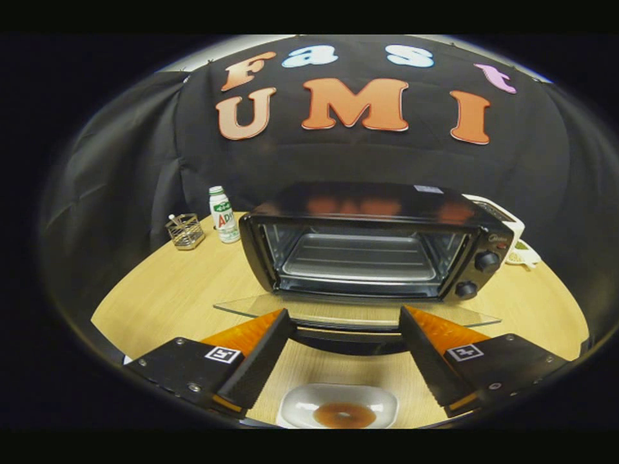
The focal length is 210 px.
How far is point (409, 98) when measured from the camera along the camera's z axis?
0.617 meters

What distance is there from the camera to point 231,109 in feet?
2.805

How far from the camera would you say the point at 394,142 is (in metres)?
0.740

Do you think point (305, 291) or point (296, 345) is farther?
point (305, 291)

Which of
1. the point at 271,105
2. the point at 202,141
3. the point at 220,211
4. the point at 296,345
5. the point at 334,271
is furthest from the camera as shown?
the point at 202,141

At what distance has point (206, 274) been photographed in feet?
1.541

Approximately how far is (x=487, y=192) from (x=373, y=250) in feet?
2.560

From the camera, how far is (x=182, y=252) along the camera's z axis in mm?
583

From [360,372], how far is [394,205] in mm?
275

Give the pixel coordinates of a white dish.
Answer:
[372,399]

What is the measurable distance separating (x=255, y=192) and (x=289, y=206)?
812 millimetres

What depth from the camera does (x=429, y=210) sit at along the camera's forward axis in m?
0.268

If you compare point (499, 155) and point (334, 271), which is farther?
point (499, 155)

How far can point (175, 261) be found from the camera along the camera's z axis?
53.2 cm

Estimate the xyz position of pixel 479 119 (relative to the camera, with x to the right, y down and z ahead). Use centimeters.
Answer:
(68.4, -57.8, 54.5)

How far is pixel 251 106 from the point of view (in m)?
0.823

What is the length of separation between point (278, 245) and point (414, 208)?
222mm

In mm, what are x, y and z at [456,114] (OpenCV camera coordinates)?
(571, -582, 579)
